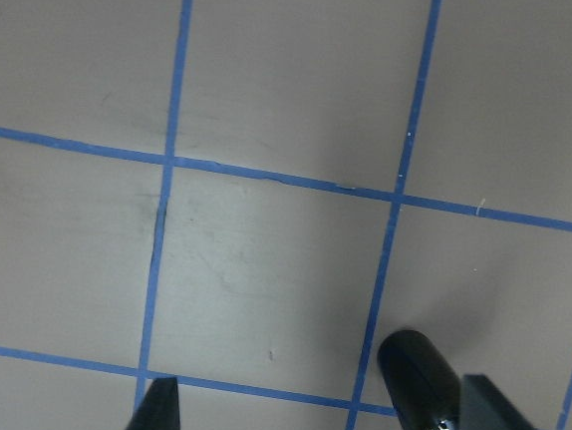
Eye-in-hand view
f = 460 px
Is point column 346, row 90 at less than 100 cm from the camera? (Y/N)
Y
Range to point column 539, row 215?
49.0 cm
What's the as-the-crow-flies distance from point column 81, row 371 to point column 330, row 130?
37.8 cm
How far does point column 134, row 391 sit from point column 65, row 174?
24.9 cm
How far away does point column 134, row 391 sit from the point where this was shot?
51.2 cm
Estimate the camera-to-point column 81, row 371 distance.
50.8 cm
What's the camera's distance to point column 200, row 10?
45.2 cm
